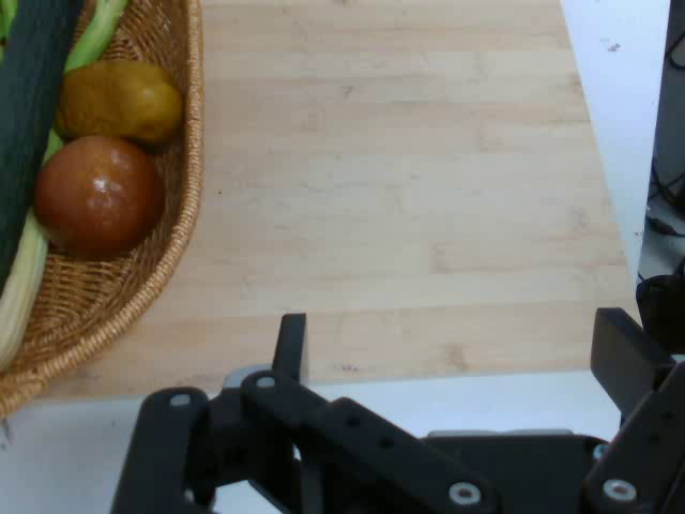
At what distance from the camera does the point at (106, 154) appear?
Somewhere near 15.3 inches.

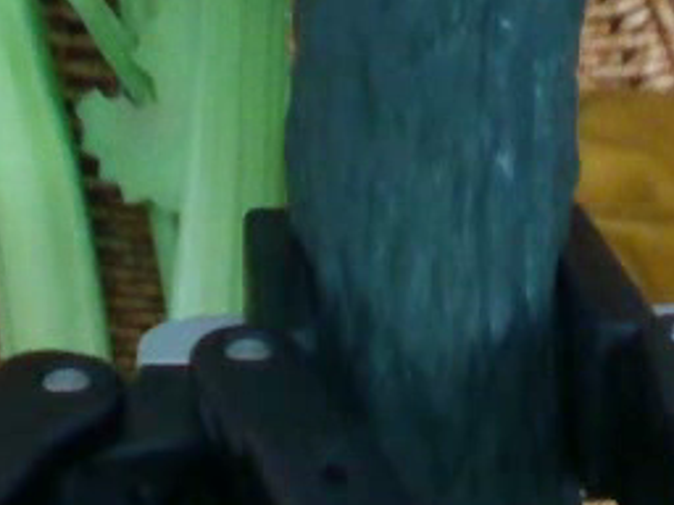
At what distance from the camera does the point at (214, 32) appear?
Somewhere near 10.0 inches.

